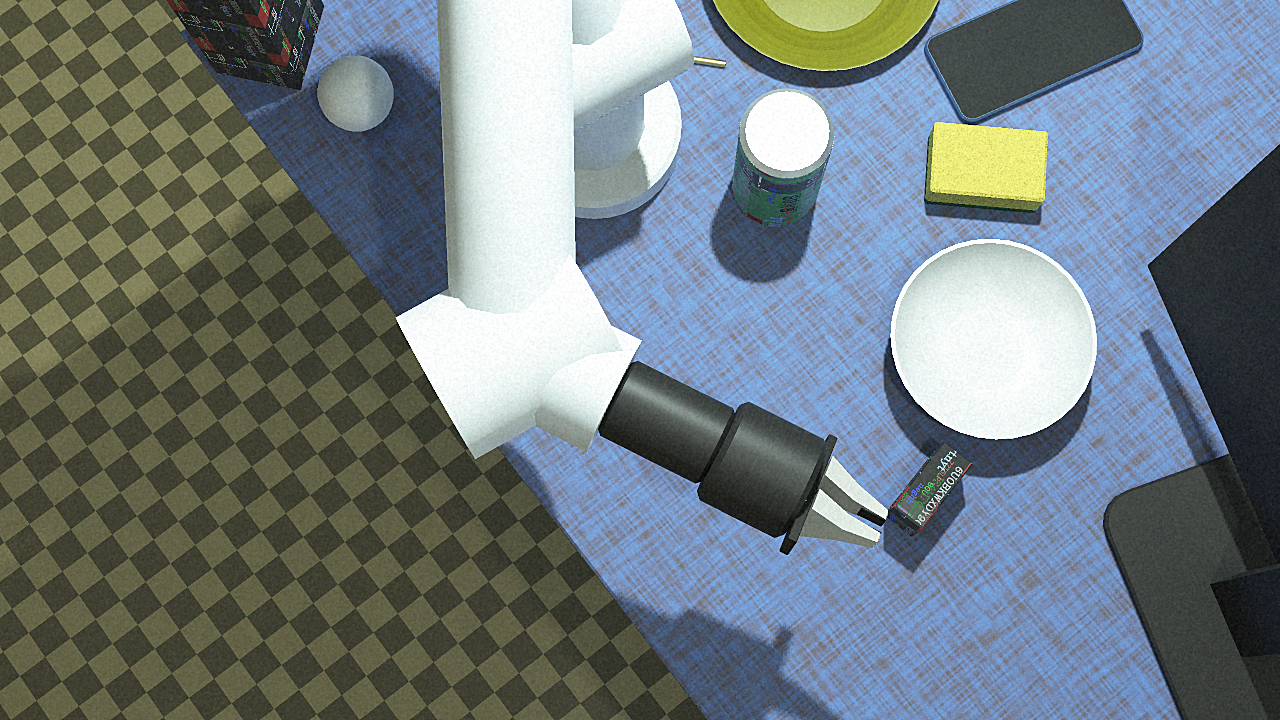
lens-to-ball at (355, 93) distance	120 cm
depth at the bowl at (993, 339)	121 cm
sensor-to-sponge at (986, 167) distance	121 cm
